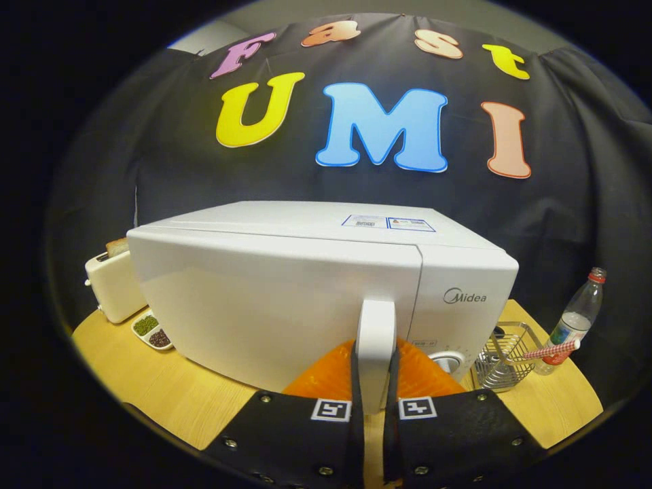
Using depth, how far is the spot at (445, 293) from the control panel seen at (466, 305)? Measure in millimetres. 20 millimetres
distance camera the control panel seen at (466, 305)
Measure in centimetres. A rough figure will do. 11 centimetres
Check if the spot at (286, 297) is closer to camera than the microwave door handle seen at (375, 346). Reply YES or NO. NO
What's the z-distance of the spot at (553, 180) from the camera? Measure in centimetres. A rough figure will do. 35 centimetres
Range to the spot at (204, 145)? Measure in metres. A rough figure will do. 0.61 metres
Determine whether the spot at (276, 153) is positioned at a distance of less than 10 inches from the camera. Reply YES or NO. NO
